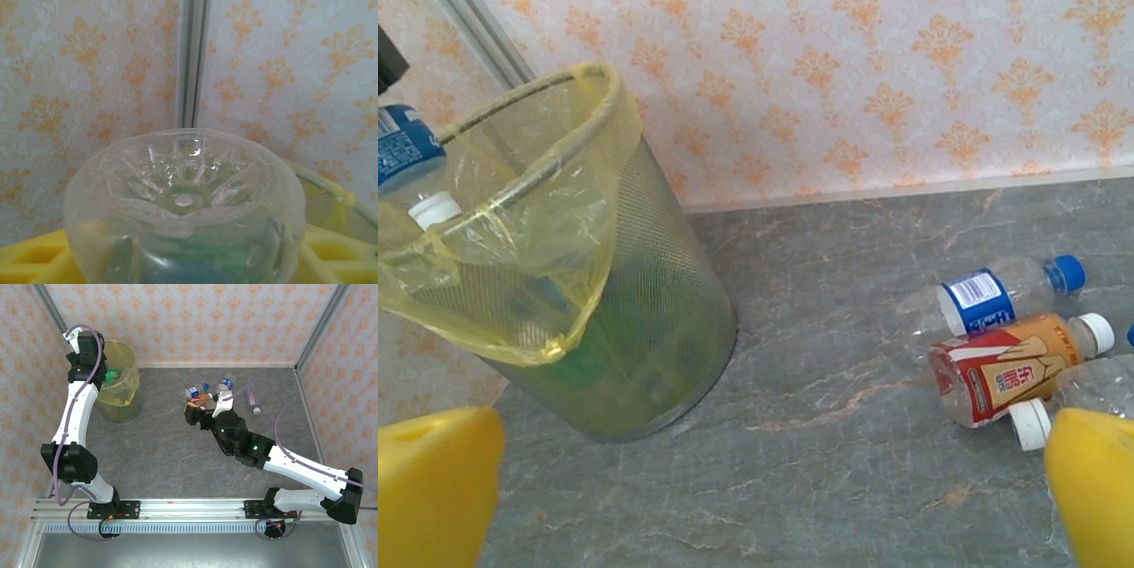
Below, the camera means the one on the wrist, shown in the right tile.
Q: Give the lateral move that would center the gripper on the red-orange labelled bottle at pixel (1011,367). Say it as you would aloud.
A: Right: six inches
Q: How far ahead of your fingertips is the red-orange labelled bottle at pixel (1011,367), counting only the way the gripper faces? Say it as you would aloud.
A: Nine inches
